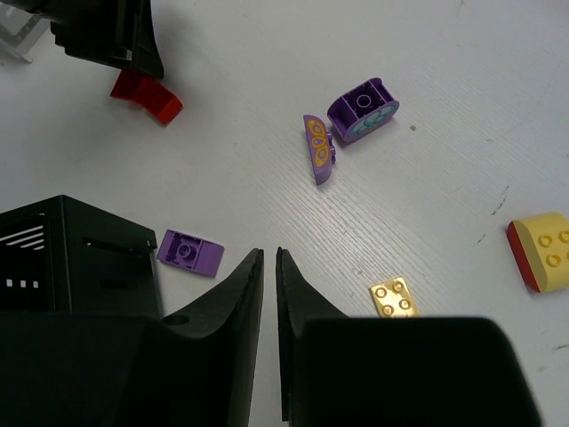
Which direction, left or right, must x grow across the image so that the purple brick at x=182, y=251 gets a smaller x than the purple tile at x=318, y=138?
right

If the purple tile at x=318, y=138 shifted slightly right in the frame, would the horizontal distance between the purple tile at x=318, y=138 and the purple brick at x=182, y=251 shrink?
no

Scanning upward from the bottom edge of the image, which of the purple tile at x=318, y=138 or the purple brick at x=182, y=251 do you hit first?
the purple brick

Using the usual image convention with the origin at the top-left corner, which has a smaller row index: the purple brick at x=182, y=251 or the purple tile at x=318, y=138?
the purple tile

